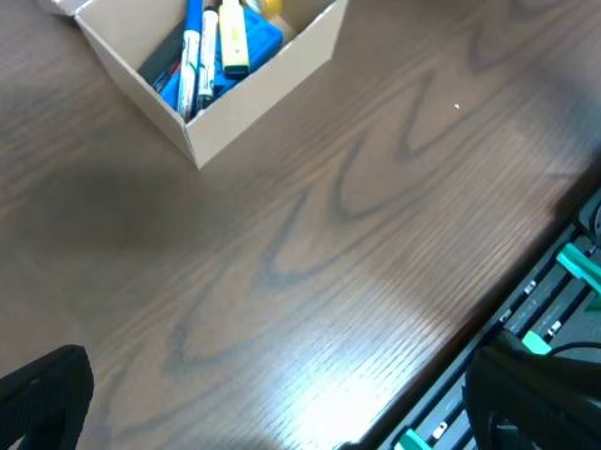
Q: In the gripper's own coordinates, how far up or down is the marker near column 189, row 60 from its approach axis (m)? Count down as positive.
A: -0.043
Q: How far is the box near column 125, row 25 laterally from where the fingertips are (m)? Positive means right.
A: -0.139
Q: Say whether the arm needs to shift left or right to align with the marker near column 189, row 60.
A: left
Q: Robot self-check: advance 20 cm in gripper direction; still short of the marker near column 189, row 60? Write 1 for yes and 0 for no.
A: 1
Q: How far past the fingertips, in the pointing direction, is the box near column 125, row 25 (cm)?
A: 34.8
